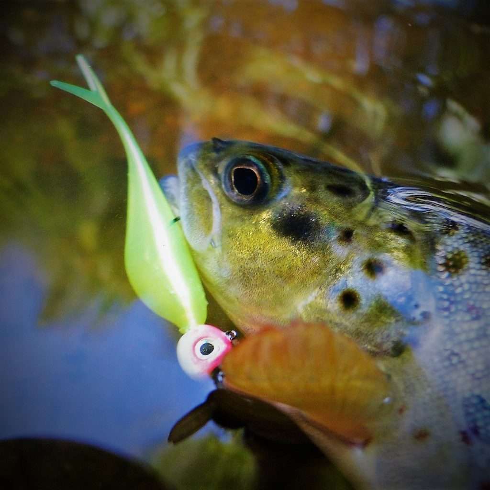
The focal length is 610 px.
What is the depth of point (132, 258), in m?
0.105
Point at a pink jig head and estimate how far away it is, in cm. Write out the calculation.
Pixel: (203, 349)
Opposite edges: (181, 367), (232, 330)
Apparent size = √((232 - 181)² + (367 - 330)²) = 63 px
Physical size ≈ 1.0 cm
Depth = focal length × physical size / apparent size = 610 × 1.0 / 63 = 9.7 cm
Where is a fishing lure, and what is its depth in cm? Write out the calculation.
Pixel: (158, 248)
Opposite edges: (80, 54), (207, 373)
Apparent size = √((207 - 80)² + (373 - 54)²) = 343 px
Physical size ≈ 5.8 cm
Depth = focal length × physical size / apparent size = 610 × 5.8 / 343 = 10.3 cm
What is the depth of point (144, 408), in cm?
10.1
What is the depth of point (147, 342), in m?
0.105
